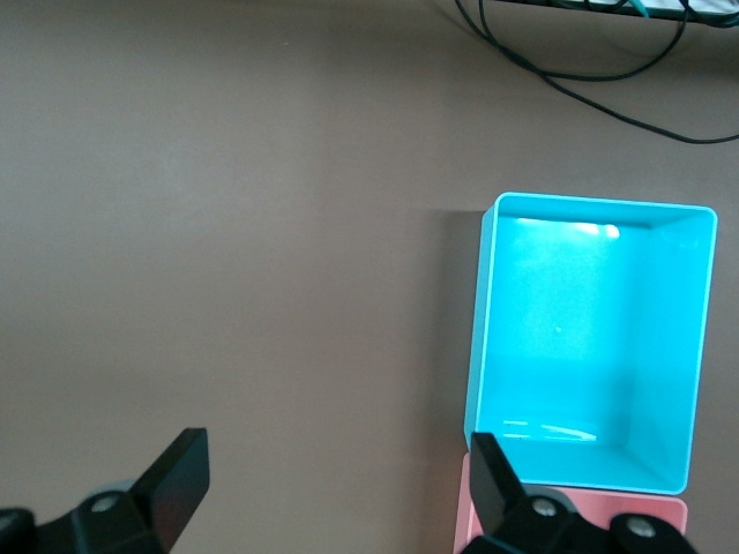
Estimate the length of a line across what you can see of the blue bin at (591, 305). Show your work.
True size ≈ 32.0 cm
Edge pixels: (576, 485), (601, 199)
Apparent size = √((601 - 576)² + (485 - 199)²) = 287 px
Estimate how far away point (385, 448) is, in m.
0.597
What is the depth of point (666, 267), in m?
0.544
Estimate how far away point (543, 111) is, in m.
0.572
